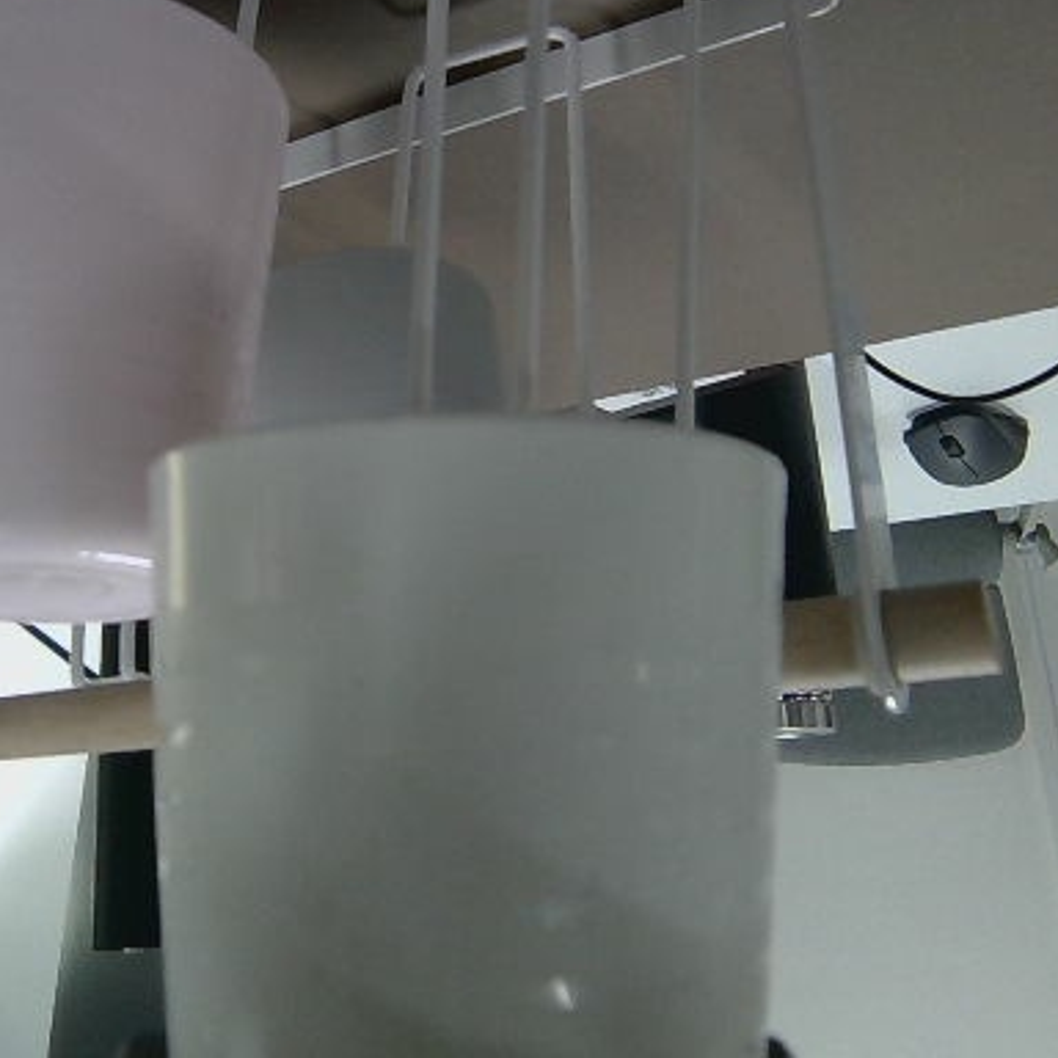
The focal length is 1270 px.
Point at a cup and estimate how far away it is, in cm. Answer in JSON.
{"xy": [467, 651], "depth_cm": 10.7}
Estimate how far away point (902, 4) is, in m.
0.314
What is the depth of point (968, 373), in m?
0.810
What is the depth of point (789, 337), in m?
0.502
